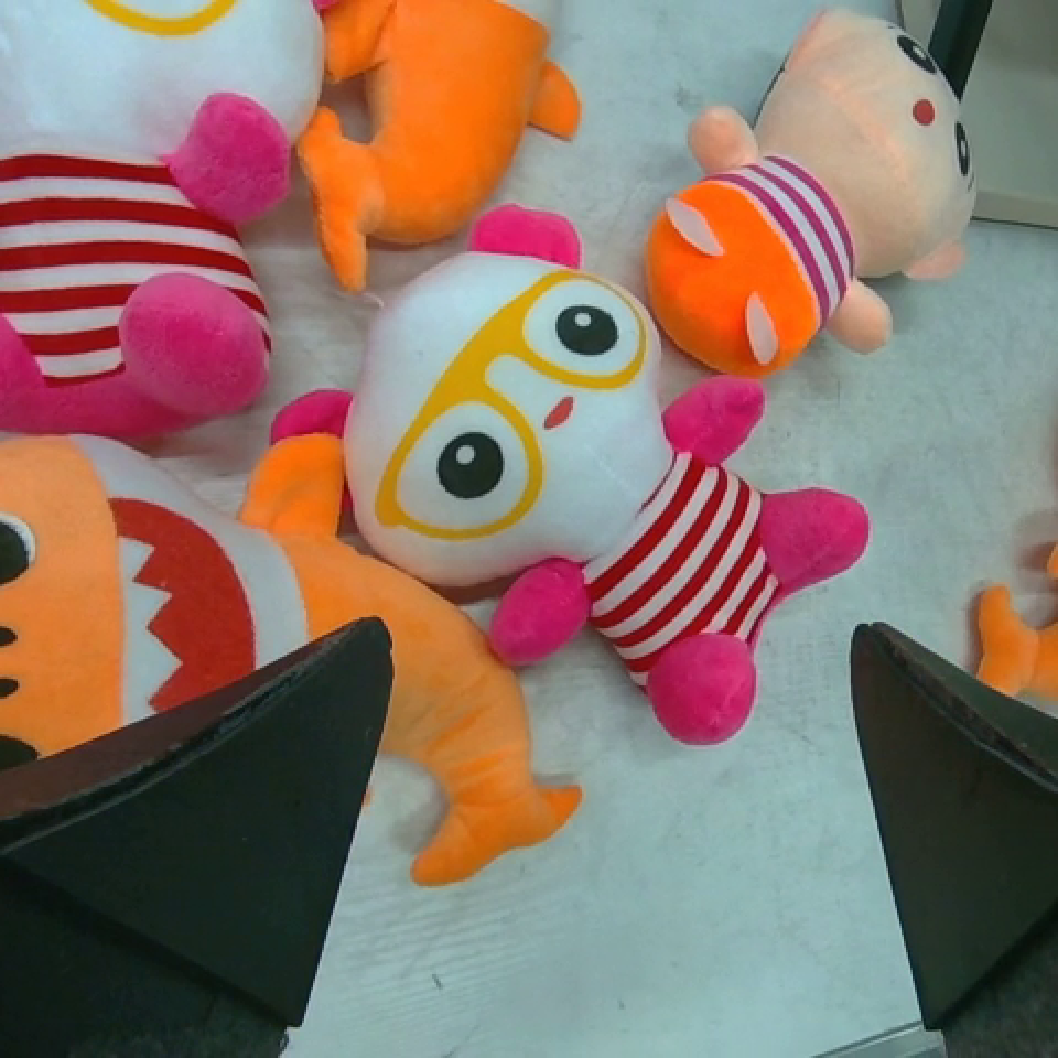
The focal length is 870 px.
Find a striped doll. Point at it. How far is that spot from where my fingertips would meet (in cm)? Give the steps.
Where the fingertips would meet: at (623, 638), depth ≈ 14.9 cm
Striped doll: at (849, 181), depth ≈ 34.8 cm
Forward = object depth - fingertip depth = 34.8 - 14.9 = 19.9 cm
Right of the fingertips ≈ 8.5 cm
Down from the fingertips ≈ -16.1 cm
Straight-line distance = sqrt(forward^2 + right^2 + down^2) = sqrt(19.9^2 + 8.5^2 + (-16.1)^2) = 27.0 cm
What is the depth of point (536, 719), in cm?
34.1
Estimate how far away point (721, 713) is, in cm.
29.5
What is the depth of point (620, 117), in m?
0.40
